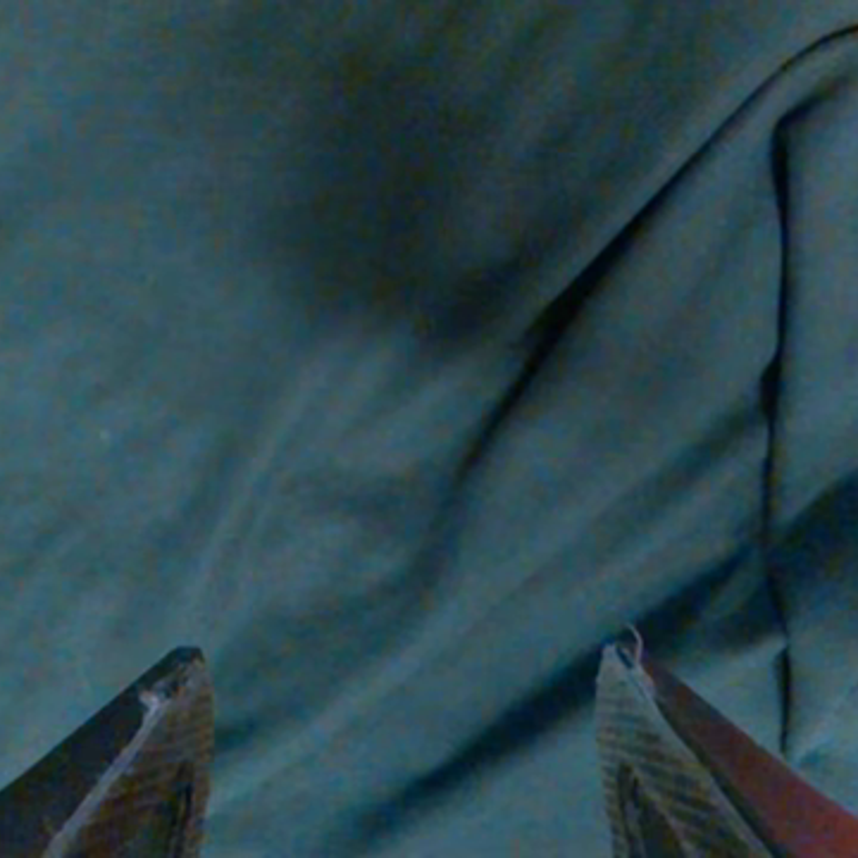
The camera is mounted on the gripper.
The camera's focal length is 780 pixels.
Input: How far is the dark cloth seen at (x=365, y=344) laterally from where the fingertips are, in inches?
Output: Left by 0.4 in.
Input: Along the approach direction, how far must the gripper still advance to reach the dark cloth seen at (x=365, y=344), in inches?
Output: ~6.5 in.
